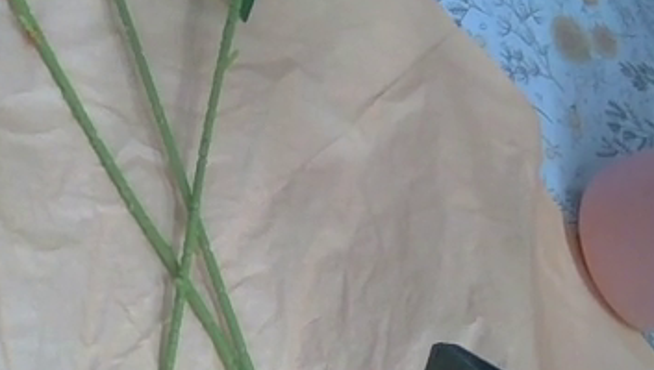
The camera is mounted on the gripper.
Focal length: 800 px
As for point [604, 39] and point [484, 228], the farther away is point [604, 39].
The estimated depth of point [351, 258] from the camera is 429mm.
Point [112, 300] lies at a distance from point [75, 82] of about 108mm.
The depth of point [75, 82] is 375mm.
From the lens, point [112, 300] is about 348mm away.
